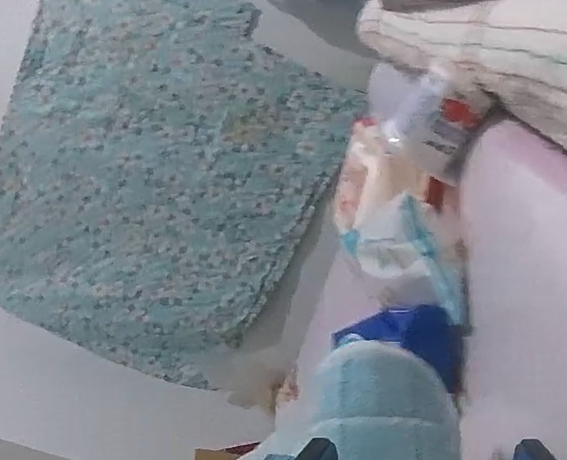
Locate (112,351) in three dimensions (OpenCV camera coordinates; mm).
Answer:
(-667, 440, 2257)

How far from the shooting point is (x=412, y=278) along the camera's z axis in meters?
0.361

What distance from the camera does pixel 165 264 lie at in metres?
2.148

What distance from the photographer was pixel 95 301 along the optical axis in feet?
7.215

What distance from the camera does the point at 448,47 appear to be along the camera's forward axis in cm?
38.8

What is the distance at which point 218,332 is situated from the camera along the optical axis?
2.213 metres

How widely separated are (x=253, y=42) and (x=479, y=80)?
5.489 ft

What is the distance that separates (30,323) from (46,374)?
246 mm

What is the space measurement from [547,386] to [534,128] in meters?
0.153

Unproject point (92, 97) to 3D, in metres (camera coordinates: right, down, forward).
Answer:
(-0.657, -0.454, 1.985)

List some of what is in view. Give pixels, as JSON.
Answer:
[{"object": "blue cloth", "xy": [385, 458]}]

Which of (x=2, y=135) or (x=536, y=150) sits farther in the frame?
(x=2, y=135)

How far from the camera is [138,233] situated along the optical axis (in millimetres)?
2121

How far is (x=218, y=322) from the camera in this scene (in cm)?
220.2

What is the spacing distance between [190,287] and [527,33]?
1.968 metres

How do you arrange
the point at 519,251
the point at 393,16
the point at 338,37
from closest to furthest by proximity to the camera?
the point at 519,251 < the point at 393,16 < the point at 338,37

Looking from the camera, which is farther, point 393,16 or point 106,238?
point 106,238

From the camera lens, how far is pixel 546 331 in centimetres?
25.4
